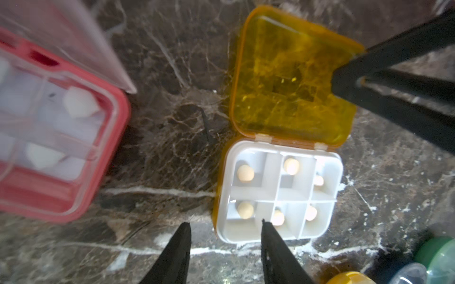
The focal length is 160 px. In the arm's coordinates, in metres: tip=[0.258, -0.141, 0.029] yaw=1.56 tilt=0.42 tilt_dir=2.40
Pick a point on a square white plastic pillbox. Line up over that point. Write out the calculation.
Square white plastic pillbox: at (278, 190)
Spot straight below the gripper: (222, 224)
Error right in the picture ≈ 0.037 m
Error up in the picture ≈ 0.019 m
Picture right, in the arm's axes = (cos(yaw), sin(yaw)) = (cos(1.56), sin(1.56)) = (0.011, 1.000)
Picture up, in the arm's axes = (-sin(yaw), cos(yaw)) = (-1.000, 0.011)
Move = error right × picture right + error up × picture up = 0.037 × (0.011, 1.000) + 0.019 × (-1.000, 0.011) = (-0.019, 0.037) m
Target = tip + move = (0.258, -0.141) + (-0.019, 0.037) = (0.239, -0.104) m
Distance to move = √((-0.019)² + 0.037²) = 0.042 m
Lined up already (within 0.02 m)? 0.042 ≥ 0.02, so no
